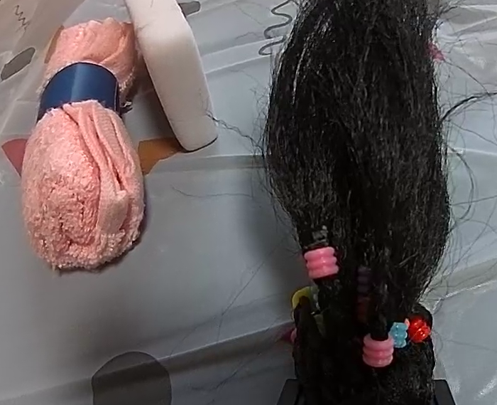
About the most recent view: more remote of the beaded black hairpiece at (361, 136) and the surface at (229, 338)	the surface at (229, 338)
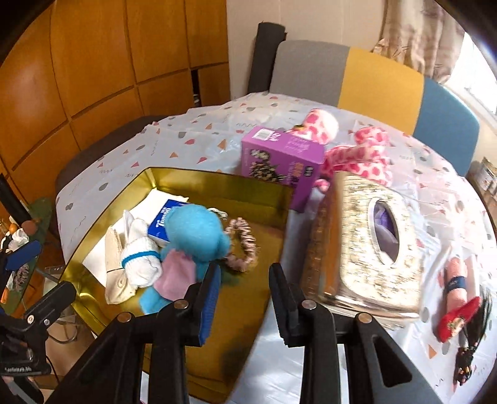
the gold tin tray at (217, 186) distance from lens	12 inches
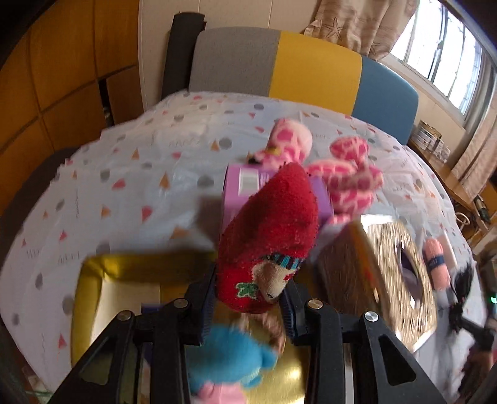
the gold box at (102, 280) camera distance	8 inches
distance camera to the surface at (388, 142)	21 inches
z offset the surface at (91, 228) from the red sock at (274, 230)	7 inches
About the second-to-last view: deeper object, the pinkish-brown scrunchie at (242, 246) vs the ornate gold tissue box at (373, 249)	the pinkish-brown scrunchie
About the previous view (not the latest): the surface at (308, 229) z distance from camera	11 inches
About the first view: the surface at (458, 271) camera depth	5 inches
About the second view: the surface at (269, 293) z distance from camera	9 inches
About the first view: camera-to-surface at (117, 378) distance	5 inches
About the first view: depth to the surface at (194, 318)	6 inches
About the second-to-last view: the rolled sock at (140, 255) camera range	8 inches
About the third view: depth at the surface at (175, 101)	24 inches
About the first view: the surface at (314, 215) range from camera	4 inches
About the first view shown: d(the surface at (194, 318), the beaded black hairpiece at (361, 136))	3 inches
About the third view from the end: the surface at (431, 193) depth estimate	4 inches
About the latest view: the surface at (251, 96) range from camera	24 inches
